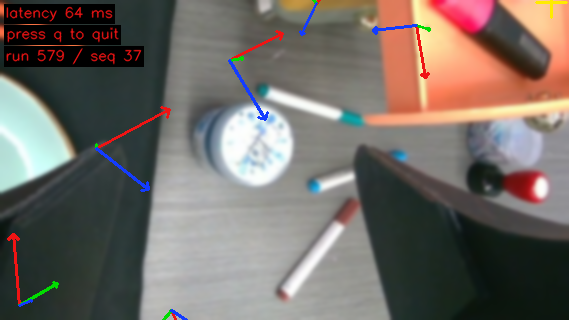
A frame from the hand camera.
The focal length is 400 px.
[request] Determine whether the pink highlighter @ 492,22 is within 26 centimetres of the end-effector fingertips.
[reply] Yes.
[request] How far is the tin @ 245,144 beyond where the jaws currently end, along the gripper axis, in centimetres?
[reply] 8.9 centimetres.
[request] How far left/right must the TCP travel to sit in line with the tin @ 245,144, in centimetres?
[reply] Right: 0.2 centimetres.
